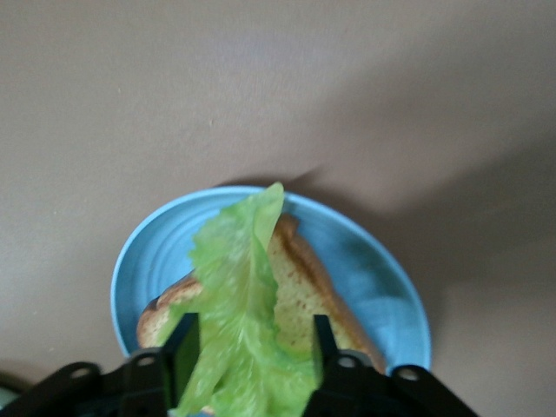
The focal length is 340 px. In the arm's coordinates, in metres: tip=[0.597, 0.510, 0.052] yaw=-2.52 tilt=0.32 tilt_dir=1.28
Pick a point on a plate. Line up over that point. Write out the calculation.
Plate: pixel (369, 280)
Where the gripper would land: (260, 327)
Error right in the picture ≈ 0.052 m
Error up in the picture ≈ 0.009 m
Picture right, in the arm's axes = (cos(yaw), sin(yaw)) = (cos(-2.52), sin(-2.52)) = (-0.813, -0.582)
Picture up, in the arm's axes = (-sin(yaw), cos(yaw)) = (0.582, -0.813)
Move = error right × picture right + error up × picture up = 0.052 × (-0.813, -0.582) + 0.009 × (0.582, -0.813) = (-0.037, -0.038) m
Goal = tip + move = (0.597, 0.510) + (-0.037, -0.038) = (0.560, 0.472) m
Distance to move = √((-0.037)² + (-0.038)²) = 0.053 m
Lined up before moving (within 0.02 m)? 0.053 ≥ 0.02, so no
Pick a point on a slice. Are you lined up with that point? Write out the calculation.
Slice: pixel (306, 294)
Where the gripper would land: (260, 327)
Error right in the picture ≈ 0.019 m
Error up in the picture ≈ 0.004 m
Picture right, in the arm's axes = (cos(yaw), sin(yaw)) = (cos(-2.52), sin(-2.52)) = (-0.813, -0.582)
Picture up, in the arm's axes = (-sin(yaw), cos(yaw)) = (0.582, -0.813)
Move = error right × picture right + error up × picture up = 0.019 × (-0.813, -0.582) + 0.004 × (0.582, -0.813) = (-0.013, -0.014) m
Goal = tip + move = (0.597, 0.510) + (-0.013, -0.014) = (0.584, 0.496) m
Distance to move = √((-0.013)² + (-0.014)²) = 0.019 m
Lined up (within 0.02 m)? 0.019 < 0.02, so yes
